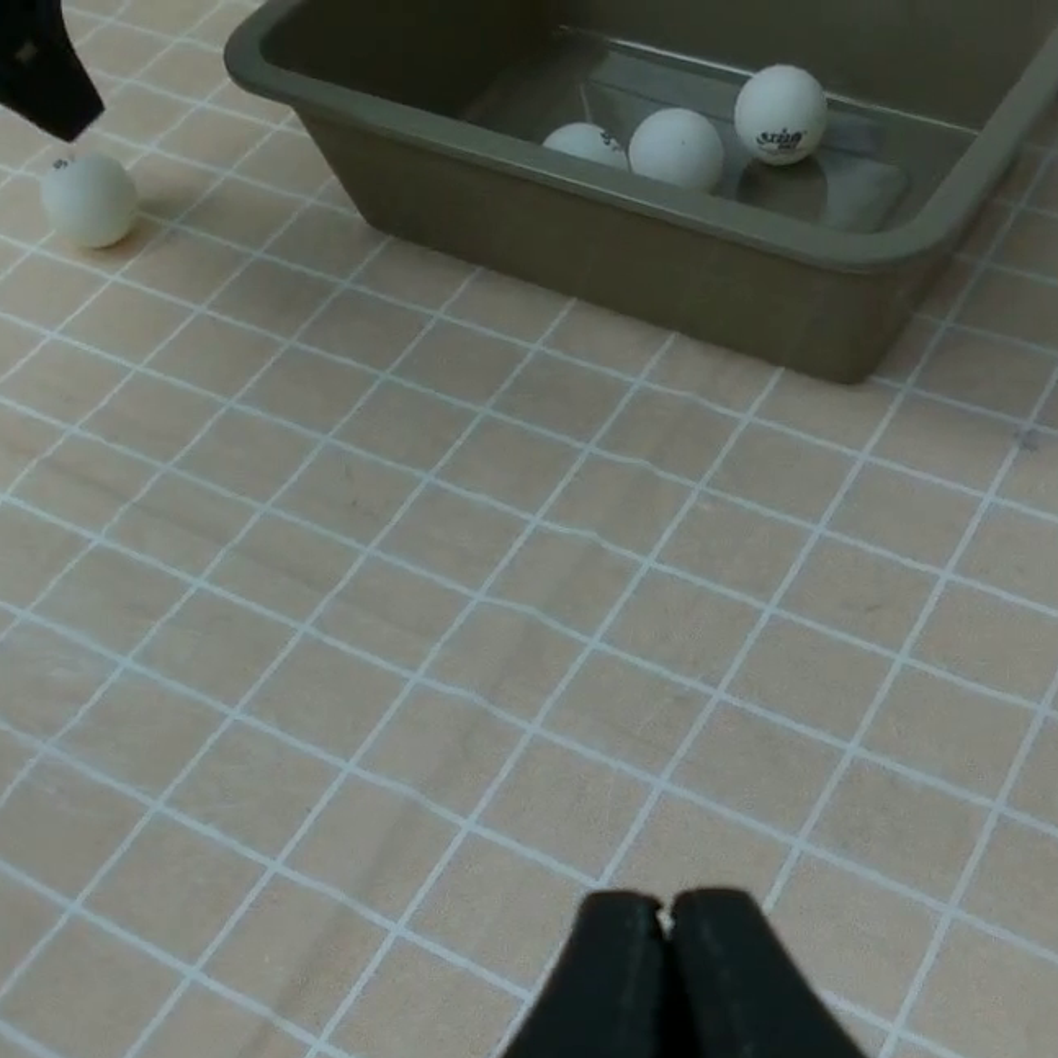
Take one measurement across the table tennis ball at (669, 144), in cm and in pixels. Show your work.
Actual size: about 3.9 cm
Edges: (633, 135), (724, 158)
Apparent size = sqrt((724 - 633)^2 + (158 - 135)^2) = 94 px
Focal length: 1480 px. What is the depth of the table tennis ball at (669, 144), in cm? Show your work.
Distance from the camera = focal length * actual size / apparent size = 1480 * 3.9 / 94 = 61.4 cm
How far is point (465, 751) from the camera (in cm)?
48.3
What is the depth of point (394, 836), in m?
0.47
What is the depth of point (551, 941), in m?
0.44
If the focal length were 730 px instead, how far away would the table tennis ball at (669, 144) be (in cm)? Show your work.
Distance from the camera = focal length * actual size / apparent size = 730 * 3.9 / 94 = 30.3 cm
